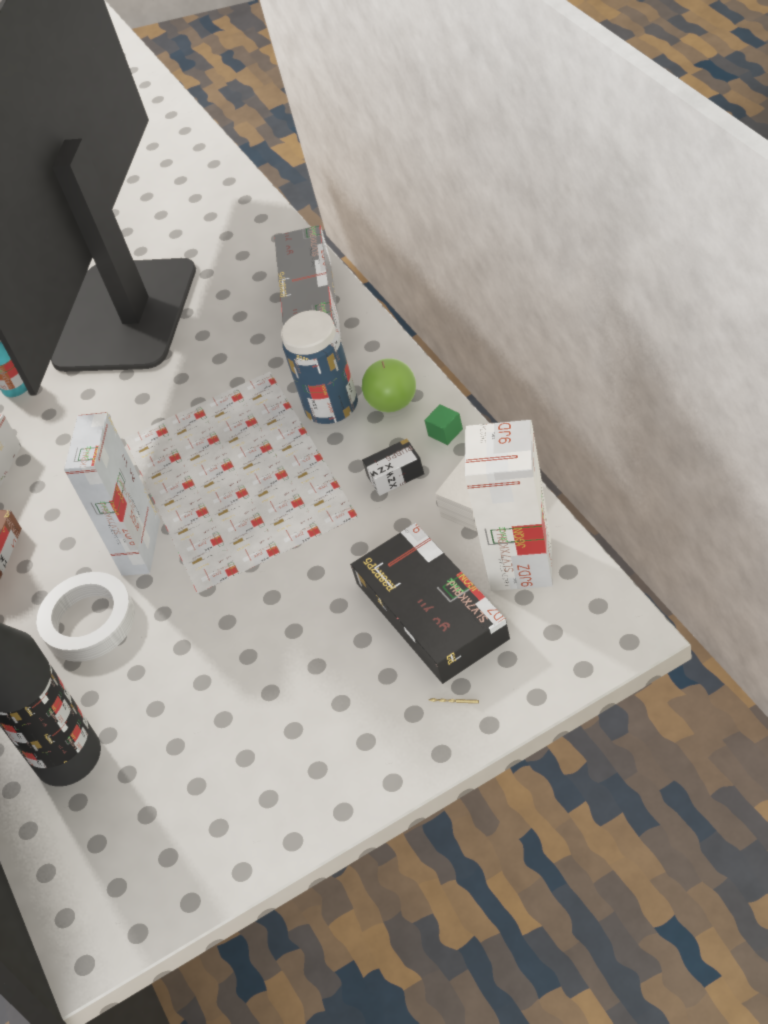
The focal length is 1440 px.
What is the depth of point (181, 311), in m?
2.007
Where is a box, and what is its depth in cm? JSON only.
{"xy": [112, 493], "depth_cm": 161.3}
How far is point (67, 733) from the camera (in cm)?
149.2
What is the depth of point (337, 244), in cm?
319.1
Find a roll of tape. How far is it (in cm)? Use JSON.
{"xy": [97, 638], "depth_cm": 163.3}
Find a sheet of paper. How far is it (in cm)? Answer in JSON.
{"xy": [238, 481], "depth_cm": 178.1}
